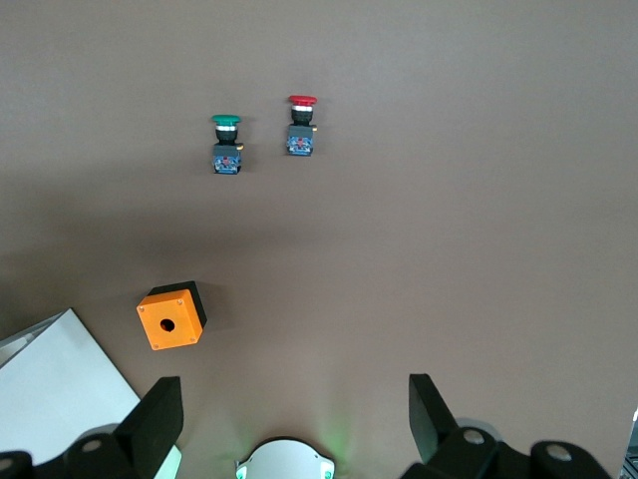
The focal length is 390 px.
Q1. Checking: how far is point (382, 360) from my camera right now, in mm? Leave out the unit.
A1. 687

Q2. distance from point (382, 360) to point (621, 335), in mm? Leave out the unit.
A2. 430

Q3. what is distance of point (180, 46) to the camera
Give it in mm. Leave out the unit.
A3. 510

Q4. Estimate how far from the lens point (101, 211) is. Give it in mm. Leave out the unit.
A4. 583

